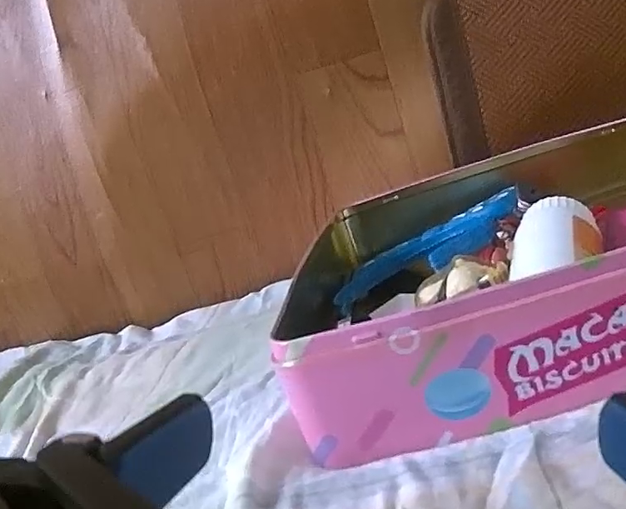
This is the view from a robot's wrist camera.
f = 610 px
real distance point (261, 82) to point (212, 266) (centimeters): 20
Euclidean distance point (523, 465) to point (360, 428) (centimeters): 8
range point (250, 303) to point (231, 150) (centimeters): 15
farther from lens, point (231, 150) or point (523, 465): point (231, 150)
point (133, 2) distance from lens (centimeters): 58
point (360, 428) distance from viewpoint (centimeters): 27
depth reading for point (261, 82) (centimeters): 59
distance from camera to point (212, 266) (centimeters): 66
